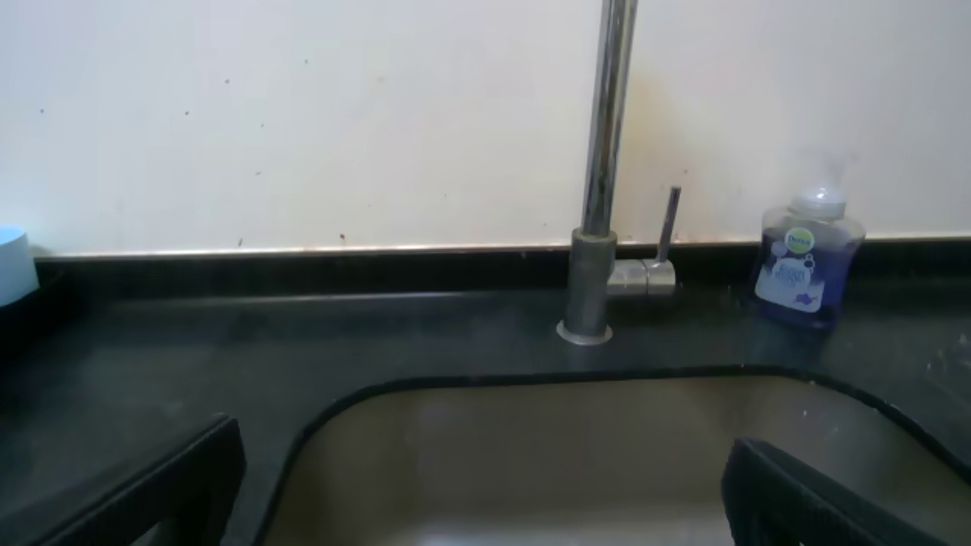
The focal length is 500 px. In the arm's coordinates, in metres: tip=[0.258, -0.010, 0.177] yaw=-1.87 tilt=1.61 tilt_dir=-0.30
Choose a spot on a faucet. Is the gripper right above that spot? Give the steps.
Faucet: at (609, 167)
Where the gripper would land: below the image
Error right in the image ≈ 0.091 m
Error up in the image ≈ 0.317 m
Image right, in the arm's axes = (cos(yaw), sin(yaw)) = (cos(-1.87), sin(-1.87)) = (-0.295, -0.956)
Image up, in the arm's axes = (-sin(yaw), cos(yaw)) = (0.956, -0.295)
Move = error right × image right + error up × image up = 0.091 × (-0.295, -0.956) + 0.317 × (0.956, -0.295) = (0.276, -0.181) m
Goal = tip + move = (0.258, -0.010) + (0.276, -0.181) = (0.534, -0.191) m
Distance to move = √(0.276² + (-0.181)²) = 0.330 m
Lined up (within 0.02 m)? 0.330 ≥ 0.02, so no
